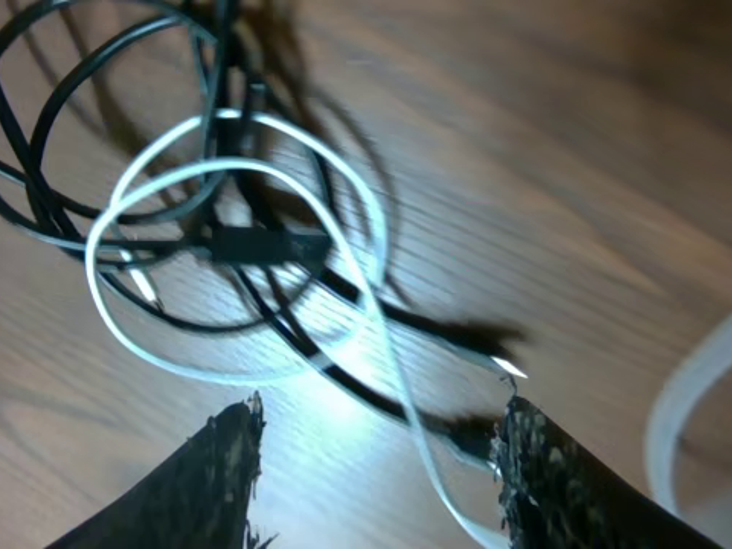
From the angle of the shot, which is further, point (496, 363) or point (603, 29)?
point (496, 363)

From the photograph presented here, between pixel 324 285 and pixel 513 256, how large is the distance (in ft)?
0.234

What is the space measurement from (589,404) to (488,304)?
0.179 feet

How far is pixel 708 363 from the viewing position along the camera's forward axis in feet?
0.546

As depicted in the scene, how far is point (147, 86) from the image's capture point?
0.180 meters

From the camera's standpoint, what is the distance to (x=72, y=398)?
25.9 centimetres

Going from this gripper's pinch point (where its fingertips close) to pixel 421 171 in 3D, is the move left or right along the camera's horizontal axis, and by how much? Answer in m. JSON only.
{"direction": "right", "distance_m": 0.019}

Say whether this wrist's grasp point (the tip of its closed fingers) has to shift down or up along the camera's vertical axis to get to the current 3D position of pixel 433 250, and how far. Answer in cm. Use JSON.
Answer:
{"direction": "up", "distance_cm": 4.3}

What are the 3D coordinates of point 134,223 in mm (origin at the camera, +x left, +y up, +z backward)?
(88, 20, -188)

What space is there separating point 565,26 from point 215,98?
0.110 metres

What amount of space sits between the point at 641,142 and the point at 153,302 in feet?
0.648

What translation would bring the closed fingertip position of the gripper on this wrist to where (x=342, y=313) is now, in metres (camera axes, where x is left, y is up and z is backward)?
(0.009, 0.019, -0.101)

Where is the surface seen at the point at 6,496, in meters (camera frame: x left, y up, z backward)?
(0.229, -0.142, -0.313)

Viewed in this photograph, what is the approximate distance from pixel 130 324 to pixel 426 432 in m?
0.142

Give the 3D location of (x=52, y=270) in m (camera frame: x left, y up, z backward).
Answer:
(0.145, 0.002, -0.228)

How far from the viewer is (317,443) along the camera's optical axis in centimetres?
22.6

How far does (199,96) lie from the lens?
0.579 ft

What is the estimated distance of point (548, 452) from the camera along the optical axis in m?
0.071

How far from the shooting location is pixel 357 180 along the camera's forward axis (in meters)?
0.169

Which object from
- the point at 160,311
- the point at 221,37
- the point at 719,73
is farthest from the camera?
the point at 160,311

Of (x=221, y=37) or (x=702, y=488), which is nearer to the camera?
(x=221, y=37)

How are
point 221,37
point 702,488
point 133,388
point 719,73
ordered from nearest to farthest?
point 719,73, point 221,37, point 702,488, point 133,388

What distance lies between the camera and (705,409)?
173 millimetres

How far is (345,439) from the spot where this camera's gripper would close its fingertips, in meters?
0.132

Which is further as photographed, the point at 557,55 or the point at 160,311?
the point at 160,311

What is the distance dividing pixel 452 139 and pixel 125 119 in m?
0.124

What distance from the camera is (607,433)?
0.612ft
